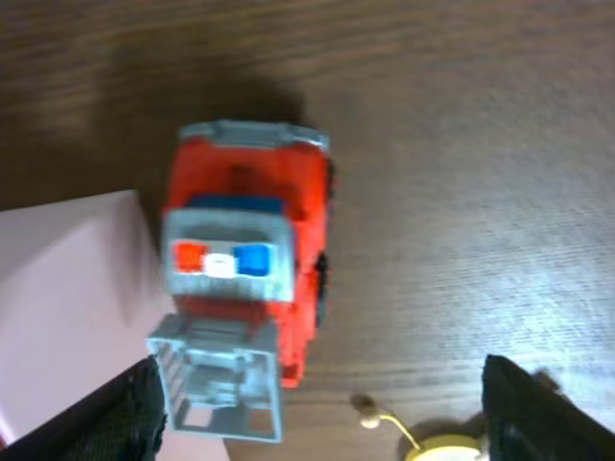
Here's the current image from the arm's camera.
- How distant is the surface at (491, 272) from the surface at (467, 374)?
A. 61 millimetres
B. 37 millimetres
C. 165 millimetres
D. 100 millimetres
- A
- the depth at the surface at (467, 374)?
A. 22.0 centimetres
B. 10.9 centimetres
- A
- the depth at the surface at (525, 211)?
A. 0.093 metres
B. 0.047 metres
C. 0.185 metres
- C
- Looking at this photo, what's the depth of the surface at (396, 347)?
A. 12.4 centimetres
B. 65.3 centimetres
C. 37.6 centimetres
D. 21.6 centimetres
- D
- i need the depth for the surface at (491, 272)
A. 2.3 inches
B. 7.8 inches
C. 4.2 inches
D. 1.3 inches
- B
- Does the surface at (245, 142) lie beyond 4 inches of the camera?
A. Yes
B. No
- A
